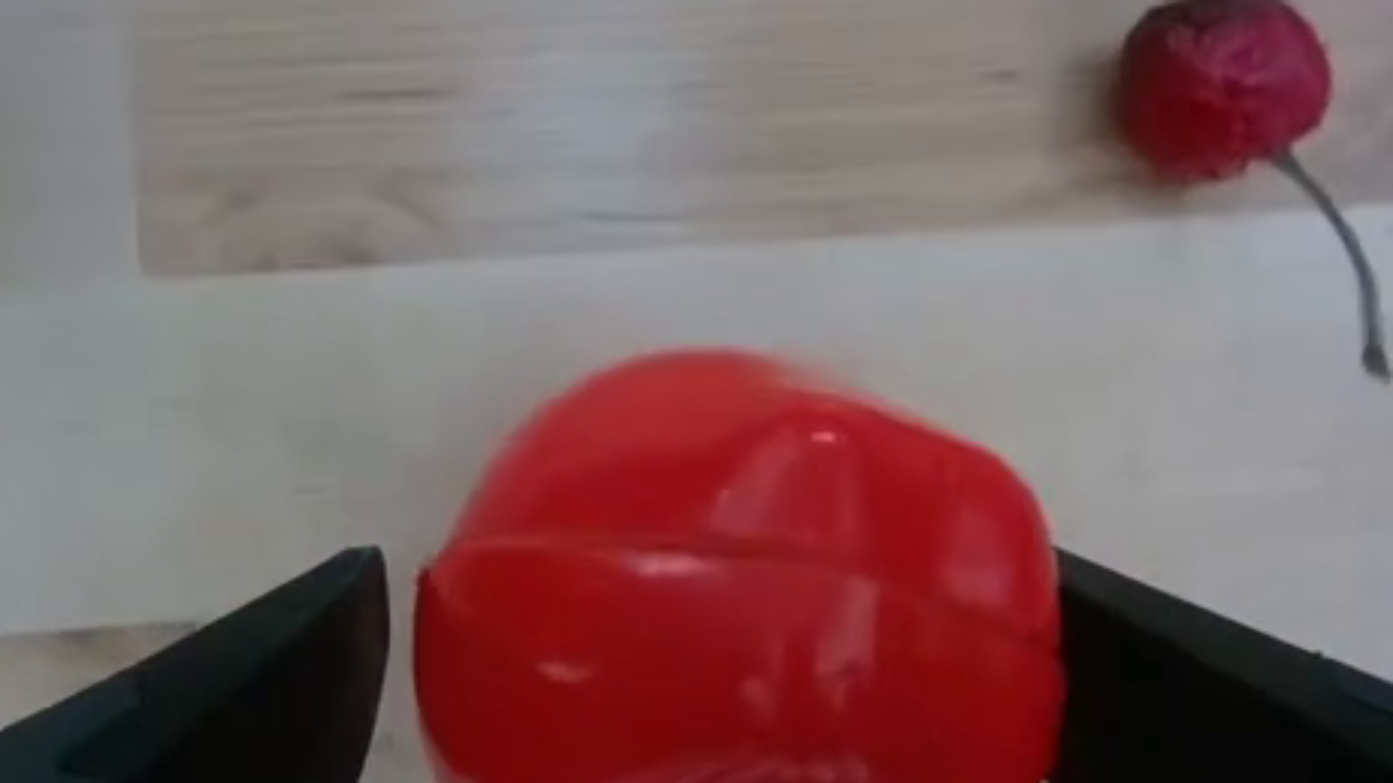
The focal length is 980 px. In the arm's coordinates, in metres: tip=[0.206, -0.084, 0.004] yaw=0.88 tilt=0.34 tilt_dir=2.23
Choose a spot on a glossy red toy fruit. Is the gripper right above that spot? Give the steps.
Glossy red toy fruit: pixel (741, 603)
Going straight down, the gripper lands at: (683, 586)
Error right in the image ≈ -0.001 m
Error up in the image ≈ 0.004 m
Image right, in the arm's axes = (cos(yaw), sin(yaw)) = (cos(0.88), sin(0.88)) = (0.637, 0.771)
Image up, in the arm's axes = (-sin(yaw), cos(yaw)) = (-0.771, 0.637)
Move = error right * image right + error up * image up = -0.001 * (0.637, 0.771) + 0.004 * (-0.771, 0.637) = (-0.004, 0.002) m
Goal = tip + move = (0.206, -0.084) + (-0.004, 0.002) = (0.202, -0.082) m
Length of the move = sqrt((-0.004)^2 + 0.002^2) = 0.004 m
Lined up (within 0.02 m)? 0.004 < 0.02, so yes
